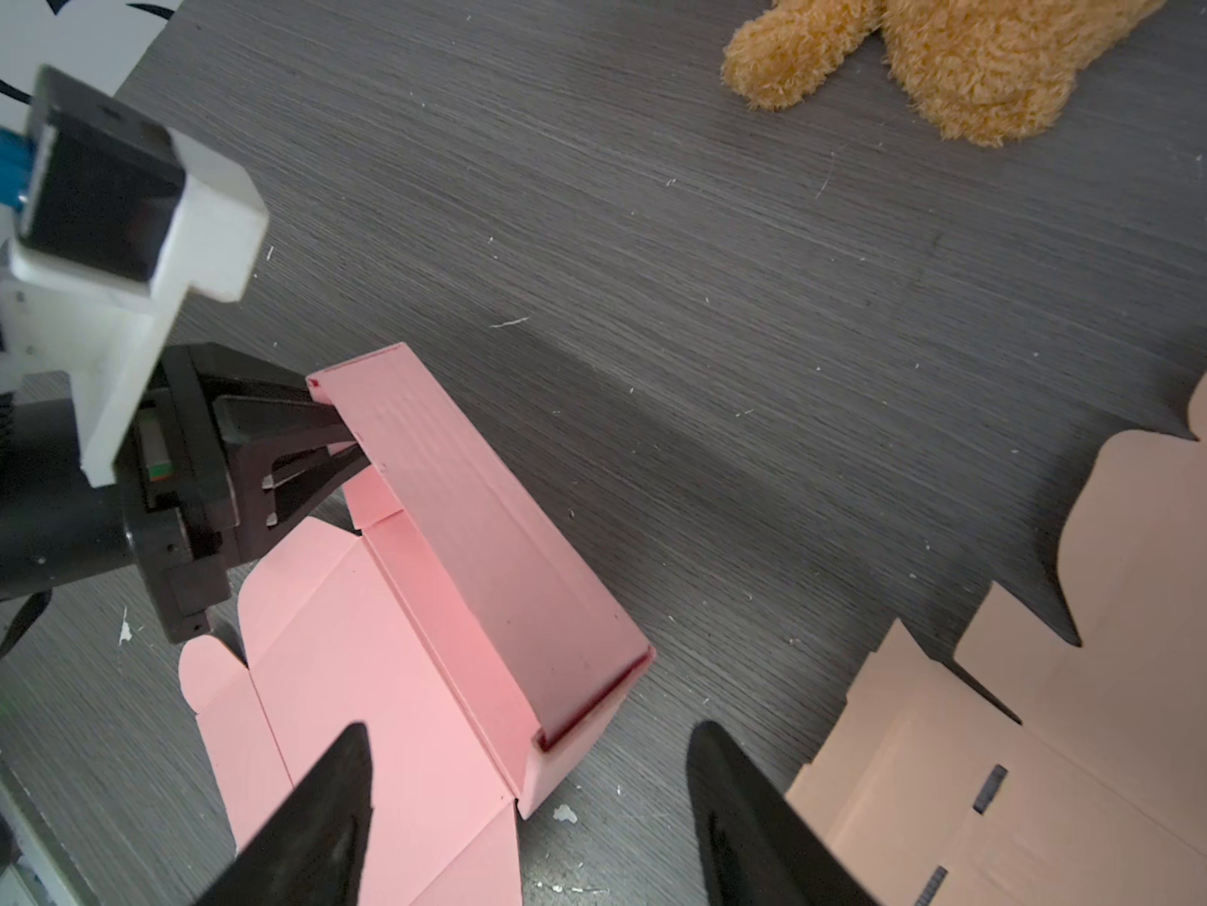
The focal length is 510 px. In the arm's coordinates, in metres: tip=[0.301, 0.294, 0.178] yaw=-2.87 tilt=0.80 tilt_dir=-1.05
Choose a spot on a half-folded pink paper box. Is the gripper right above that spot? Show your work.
Half-folded pink paper box: pixel (483, 550)
Where the gripper would land: (565, 711)
Offset right in the picture ≈ -0.027 m
Offset up in the picture ≈ 0.042 m
Picture right, in the arm's axes = (cos(yaw), sin(yaw)) = (cos(-2.87), sin(-2.87)) = (-0.963, -0.268)
Picture up, in the arm's axes = (-sin(yaw), cos(yaw)) = (0.268, -0.963)
Move = offset right × picture right + offset up × picture up = -0.027 × (-0.963, -0.268) + 0.042 × (0.268, -0.963) = (0.037, -0.033) m
New position = tip + move = (0.301, 0.294) + (0.037, -0.033) = (0.338, 0.261) m
Distance to move = √(0.037² + (-0.033)²) = 0.050 m
Lined up (within 0.02 m)? 0.050 ≥ 0.02, so no
